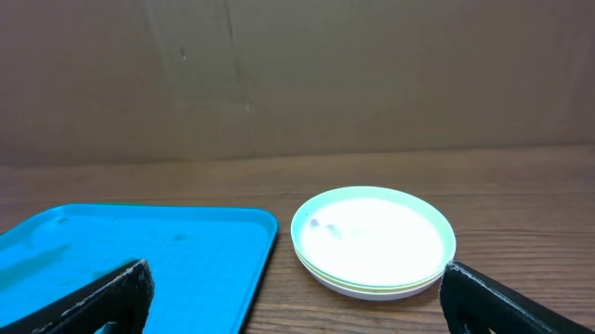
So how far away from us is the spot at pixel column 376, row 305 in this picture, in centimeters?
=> 29 cm.
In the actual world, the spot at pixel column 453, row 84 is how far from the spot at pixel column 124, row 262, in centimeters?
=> 59 cm.
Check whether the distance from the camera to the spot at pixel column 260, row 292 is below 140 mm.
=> No.
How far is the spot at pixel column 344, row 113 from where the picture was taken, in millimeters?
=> 591 mm.
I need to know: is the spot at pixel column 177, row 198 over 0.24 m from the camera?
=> Yes.
